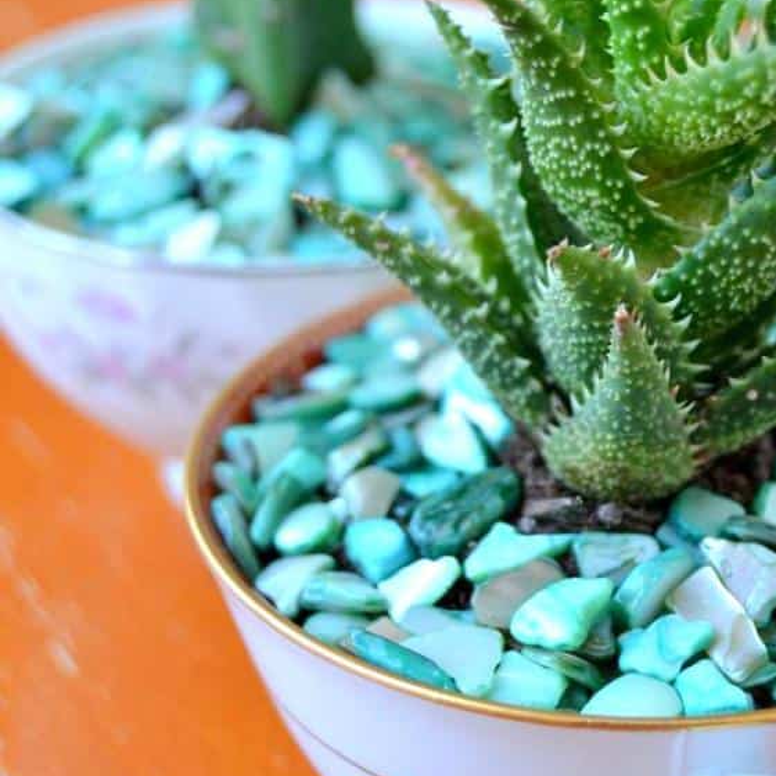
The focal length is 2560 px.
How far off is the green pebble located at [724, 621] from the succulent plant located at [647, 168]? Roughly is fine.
approximately 50 mm

